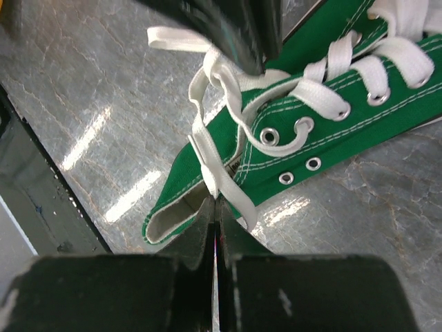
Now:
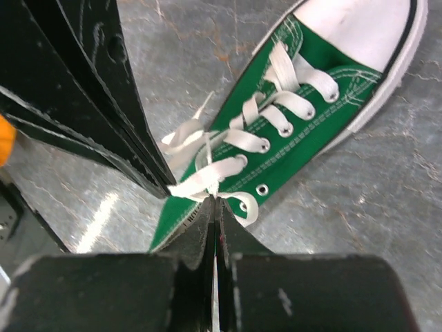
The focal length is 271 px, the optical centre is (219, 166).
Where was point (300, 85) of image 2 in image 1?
[424, 34]
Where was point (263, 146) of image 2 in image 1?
[340, 113]
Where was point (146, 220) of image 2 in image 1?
[152, 160]
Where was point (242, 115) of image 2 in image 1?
[325, 61]
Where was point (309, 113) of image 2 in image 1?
[422, 80]
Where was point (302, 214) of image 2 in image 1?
[342, 196]
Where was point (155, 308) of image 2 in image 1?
on the gripper
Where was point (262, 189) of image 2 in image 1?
[313, 163]
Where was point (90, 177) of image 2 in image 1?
[92, 94]
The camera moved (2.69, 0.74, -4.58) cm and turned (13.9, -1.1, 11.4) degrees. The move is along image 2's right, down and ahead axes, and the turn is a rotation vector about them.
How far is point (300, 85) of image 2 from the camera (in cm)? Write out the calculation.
In image 1: (424, 34)
Lens distortion: small
Without the rotation = (424, 34) rotated by (-13.9, 1.1, -11.4) degrees = (390, 73)
Disparity in x = 390 - 300 = 90 px
Pixels from centre = 390 - 219 = 171 px
Depth = (focal length · move right - pixels from centre · move ahead) / disparity = (271 · 2.69 - 171 · (-4.58)) / 90 = (728.99 - (-783.18)) / 90 = 1512.17 / 90 = 16.8 cm
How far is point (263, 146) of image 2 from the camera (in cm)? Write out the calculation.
In image 1: (340, 113)
Lens distortion: small
Without the rotation = (340, 113) rotated by (-13.9, 1.1, -11.4) degrees = (337, 156)
Disparity in x = 337 - 263 = 74 px
Pixels from centre = 337 - 219 = 118 px
Depth = (focal length · move right - pixels from centre · move ahead) / disparity = (271 · 2.69 - 118 · (-4.58)) / 74 = (728.99 - (-540.44)) / 74 = 1269.43 / 74 = 17.2 cm
